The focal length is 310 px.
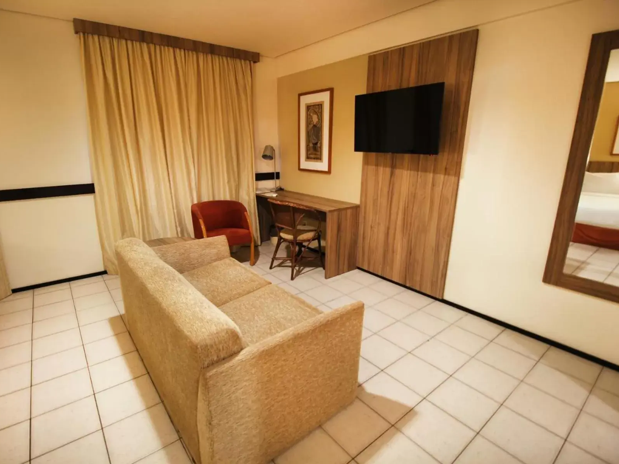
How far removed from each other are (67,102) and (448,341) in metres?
4.07

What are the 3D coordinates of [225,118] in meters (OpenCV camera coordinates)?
(-1.06, -1.44, 3.93)

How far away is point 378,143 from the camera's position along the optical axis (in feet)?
10.1

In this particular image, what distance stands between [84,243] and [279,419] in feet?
10.1

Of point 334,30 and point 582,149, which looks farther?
point 334,30

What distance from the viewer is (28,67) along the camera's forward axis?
2771 millimetres

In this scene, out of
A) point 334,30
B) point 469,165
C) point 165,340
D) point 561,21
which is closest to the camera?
point 165,340

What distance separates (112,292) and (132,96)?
80.4 inches

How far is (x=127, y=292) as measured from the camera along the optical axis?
2.03 metres

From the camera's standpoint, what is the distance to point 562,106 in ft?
6.95

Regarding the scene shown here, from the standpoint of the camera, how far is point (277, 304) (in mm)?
2016

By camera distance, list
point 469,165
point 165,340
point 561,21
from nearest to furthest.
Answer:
point 165,340 < point 561,21 < point 469,165

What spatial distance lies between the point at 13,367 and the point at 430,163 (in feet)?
11.5

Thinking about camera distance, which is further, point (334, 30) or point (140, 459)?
point (334, 30)

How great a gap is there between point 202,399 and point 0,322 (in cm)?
260

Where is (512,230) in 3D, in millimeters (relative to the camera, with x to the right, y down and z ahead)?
(1565, -11, 2471)

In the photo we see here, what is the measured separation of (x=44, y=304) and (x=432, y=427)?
3335mm

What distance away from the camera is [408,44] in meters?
2.83

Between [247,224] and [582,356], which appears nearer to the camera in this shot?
[582,356]

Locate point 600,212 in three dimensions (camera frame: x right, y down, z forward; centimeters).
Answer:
(337, -23, 374)

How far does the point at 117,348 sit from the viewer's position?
2.25 m

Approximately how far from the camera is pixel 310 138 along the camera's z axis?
4.01 metres

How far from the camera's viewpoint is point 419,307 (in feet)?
9.61
